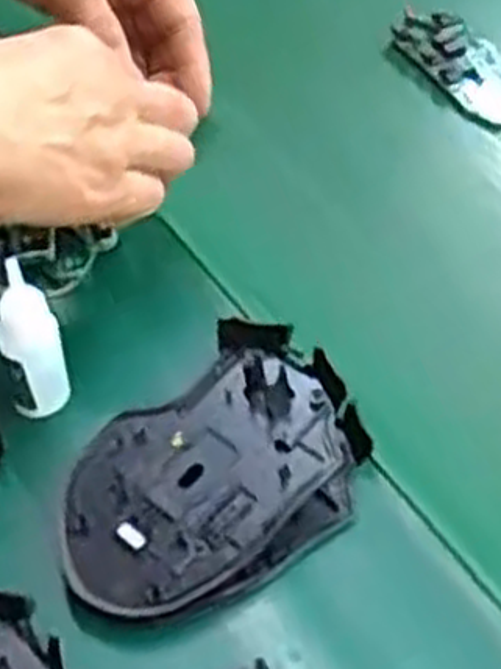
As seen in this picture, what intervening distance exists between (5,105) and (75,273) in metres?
0.105

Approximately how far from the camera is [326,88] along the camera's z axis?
0.605m

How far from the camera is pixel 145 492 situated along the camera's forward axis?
415mm

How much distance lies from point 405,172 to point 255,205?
78 mm

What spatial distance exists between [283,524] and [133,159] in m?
0.148

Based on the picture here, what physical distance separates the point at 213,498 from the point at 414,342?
0.175 metres

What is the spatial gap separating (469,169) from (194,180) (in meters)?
0.137

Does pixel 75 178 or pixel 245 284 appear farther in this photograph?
pixel 245 284

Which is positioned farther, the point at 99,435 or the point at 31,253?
the point at 31,253

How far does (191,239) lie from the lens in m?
0.537

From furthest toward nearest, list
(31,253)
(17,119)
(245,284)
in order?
(245,284), (31,253), (17,119)

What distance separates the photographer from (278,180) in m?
0.576

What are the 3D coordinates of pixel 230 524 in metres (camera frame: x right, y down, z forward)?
(-0.007, 0.065, 0.403)

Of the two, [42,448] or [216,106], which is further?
[216,106]

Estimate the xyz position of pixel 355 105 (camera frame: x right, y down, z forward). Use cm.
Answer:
(5.5, -12.1, 59.8)

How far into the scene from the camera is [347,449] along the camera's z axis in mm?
439

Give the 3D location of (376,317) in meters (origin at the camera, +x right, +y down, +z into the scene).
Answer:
(0.061, -0.009, 0.555)

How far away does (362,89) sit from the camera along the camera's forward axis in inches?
23.61

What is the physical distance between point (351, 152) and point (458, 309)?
0.102 meters

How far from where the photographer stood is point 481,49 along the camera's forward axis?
2.013 ft

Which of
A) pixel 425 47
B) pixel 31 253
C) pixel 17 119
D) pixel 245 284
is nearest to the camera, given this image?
pixel 17 119

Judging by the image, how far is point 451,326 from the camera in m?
0.547

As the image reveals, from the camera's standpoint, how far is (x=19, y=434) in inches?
17.40
